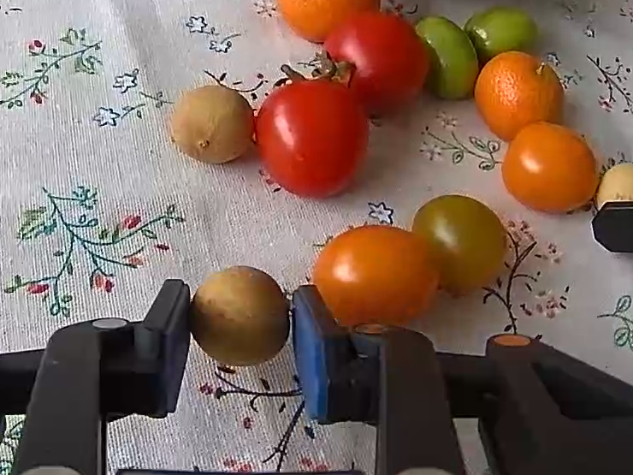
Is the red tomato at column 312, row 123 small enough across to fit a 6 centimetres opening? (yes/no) yes
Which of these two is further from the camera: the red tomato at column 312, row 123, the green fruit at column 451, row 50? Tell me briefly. The green fruit is the farther one.
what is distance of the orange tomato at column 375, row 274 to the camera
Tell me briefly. Close to 16.4 centimetres.
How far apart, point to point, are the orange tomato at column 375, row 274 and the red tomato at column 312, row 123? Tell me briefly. The distance is about 5.1 centimetres.
